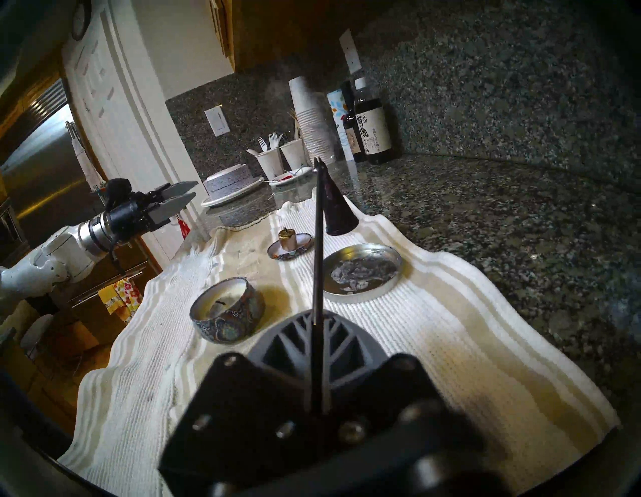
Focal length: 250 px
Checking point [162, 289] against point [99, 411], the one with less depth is point [99, 411].
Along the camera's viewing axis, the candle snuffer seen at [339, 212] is 19.0 centimetres out.
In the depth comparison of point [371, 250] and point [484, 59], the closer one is point [371, 250].
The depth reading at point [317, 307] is 11.6 centimetres.
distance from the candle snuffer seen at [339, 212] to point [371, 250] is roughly 8.3 centimetres
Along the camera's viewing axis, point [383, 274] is 21.5 centimetres out.
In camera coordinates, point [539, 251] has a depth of 17.6 centimetres.
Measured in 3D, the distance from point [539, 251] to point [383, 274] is 13.4 centimetres.
